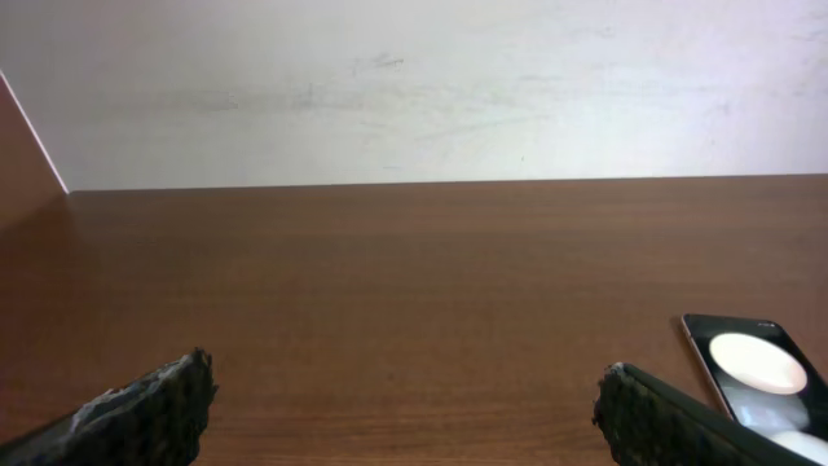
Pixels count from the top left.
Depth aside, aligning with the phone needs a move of 0.24 metres to the right and 0.15 metres down.
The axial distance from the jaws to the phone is 0.14 metres.
